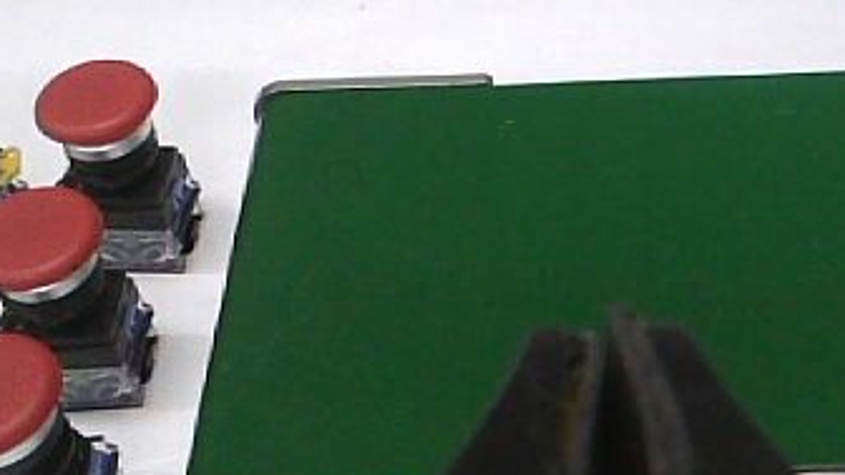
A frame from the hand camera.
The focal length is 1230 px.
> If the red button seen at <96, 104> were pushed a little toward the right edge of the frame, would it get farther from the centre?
No
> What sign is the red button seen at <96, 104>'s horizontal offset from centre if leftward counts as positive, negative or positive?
Positive
